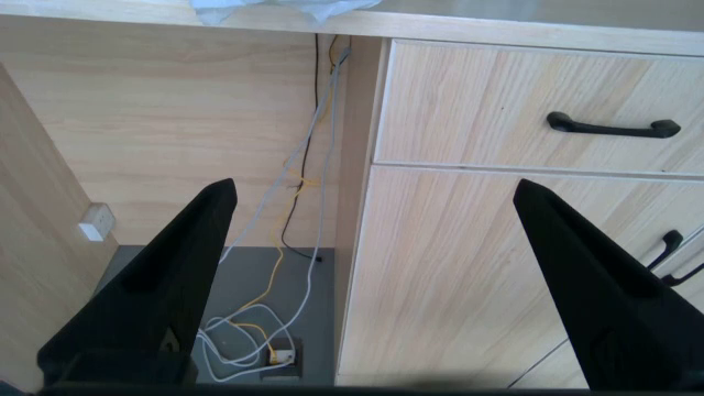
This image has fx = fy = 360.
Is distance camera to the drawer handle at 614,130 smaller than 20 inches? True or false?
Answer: True
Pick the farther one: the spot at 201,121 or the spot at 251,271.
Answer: The spot at 251,271 is the farther one.
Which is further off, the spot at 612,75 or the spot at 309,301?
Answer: That's the spot at 309,301.
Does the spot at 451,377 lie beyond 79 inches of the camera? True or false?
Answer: False
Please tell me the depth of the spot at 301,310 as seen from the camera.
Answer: Roughly 43.5 inches from the viewpoint.
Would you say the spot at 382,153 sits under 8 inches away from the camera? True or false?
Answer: False
